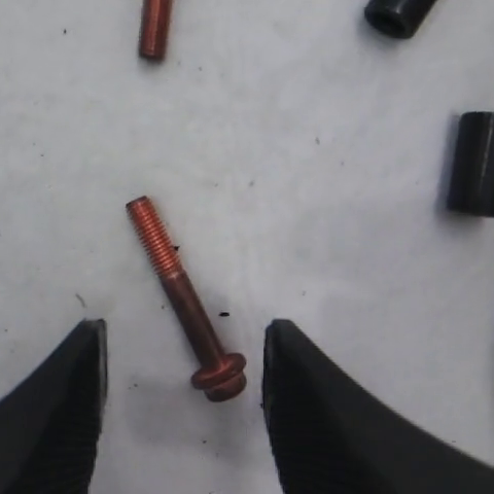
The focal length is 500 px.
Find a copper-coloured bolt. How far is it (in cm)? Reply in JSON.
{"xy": [182, 298], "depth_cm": 16.9}
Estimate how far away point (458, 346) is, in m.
0.182
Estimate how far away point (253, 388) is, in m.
0.184
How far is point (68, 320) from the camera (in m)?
0.180
